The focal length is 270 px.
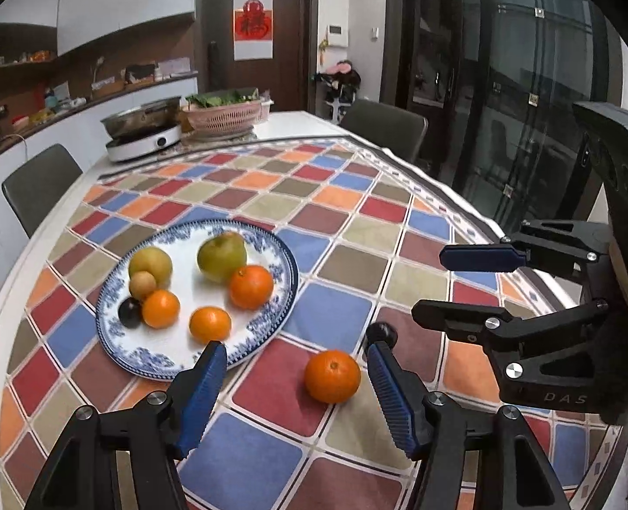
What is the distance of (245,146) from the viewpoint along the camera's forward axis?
64.2cm

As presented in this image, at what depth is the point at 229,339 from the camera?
0.203 metres

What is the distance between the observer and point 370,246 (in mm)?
327

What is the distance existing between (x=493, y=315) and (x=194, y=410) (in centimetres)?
12.8

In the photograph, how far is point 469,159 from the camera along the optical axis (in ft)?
4.131

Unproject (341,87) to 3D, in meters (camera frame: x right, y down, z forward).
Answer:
(0.232, -1.303, 1.792)

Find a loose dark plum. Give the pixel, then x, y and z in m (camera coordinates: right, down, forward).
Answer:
(382, 332), at (0.055, 0.061, 0.204)

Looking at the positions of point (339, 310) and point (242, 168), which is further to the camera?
point (242, 168)

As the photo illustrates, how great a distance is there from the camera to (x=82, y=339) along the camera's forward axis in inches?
7.43

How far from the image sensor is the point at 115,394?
15.5cm

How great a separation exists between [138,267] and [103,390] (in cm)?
12.2

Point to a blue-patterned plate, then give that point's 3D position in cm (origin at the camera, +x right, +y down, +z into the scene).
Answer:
(247, 336), at (-5.3, 6.5, 20.4)

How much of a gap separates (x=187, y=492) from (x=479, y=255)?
24.4 cm

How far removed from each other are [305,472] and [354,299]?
0.538ft

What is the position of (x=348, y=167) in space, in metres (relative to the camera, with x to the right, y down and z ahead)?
(0.072, -0.182, 0.536)

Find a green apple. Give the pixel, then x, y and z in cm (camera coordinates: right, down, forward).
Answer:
(221, 257), at (-8.4, 0.1, 23.5)

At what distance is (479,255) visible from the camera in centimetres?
14.3

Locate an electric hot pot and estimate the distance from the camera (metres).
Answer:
[143, 131], 0.584 metres

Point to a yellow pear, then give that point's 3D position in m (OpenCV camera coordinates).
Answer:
[150, 265], at (-0.155, 0.007, 0.223)

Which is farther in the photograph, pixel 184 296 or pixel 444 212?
pixel 444 212

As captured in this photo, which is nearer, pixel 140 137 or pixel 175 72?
pixel 140 137

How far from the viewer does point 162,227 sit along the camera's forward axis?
1.128 ft
